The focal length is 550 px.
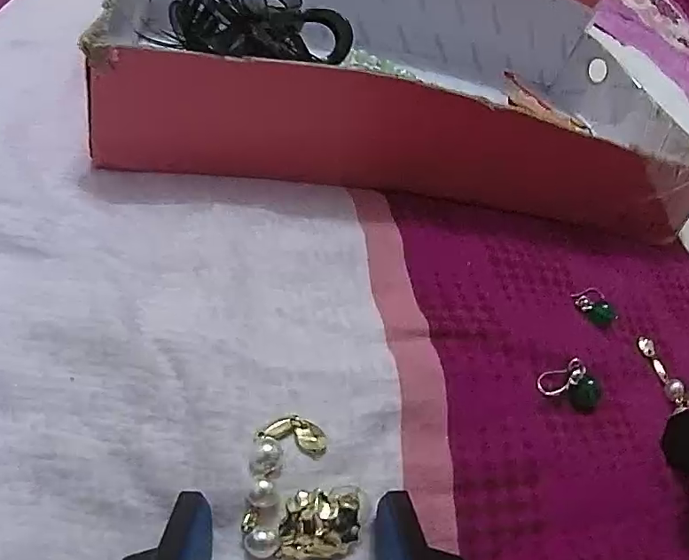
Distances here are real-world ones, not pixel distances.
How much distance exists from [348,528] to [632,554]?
0.264ft

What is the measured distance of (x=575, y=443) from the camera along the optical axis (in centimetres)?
13.7

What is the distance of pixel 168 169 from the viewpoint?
0.172 metres

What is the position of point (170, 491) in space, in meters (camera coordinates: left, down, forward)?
(0.036, 0.043, 0.101)

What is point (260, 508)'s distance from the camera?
0.104 m

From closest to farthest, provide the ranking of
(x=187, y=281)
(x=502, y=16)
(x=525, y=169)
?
(x=187, y=281) → (x=525, y=169) → (x=502, y=16)

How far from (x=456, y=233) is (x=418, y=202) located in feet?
0.059

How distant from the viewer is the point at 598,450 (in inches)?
5.40

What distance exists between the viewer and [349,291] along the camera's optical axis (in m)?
0.153

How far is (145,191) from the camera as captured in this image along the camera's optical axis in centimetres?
16.3

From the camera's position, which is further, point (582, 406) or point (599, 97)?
point (599, 97)

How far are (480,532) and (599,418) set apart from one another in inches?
2.28

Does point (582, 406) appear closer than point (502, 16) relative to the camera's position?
Yes

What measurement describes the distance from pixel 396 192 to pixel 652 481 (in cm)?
12.8

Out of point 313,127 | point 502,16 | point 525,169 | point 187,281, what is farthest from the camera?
point 502,16

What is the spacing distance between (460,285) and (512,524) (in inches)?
2.95

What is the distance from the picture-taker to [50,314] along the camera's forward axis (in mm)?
122

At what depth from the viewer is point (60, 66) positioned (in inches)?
8.52

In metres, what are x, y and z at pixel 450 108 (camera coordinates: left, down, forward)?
(-0.034, -0.056, 0.169)

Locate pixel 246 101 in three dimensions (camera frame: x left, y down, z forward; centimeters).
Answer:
(2.9, -5.6, 16.0)

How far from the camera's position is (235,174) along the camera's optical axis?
0.588 feet

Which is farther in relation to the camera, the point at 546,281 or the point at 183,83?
the point at 546,281
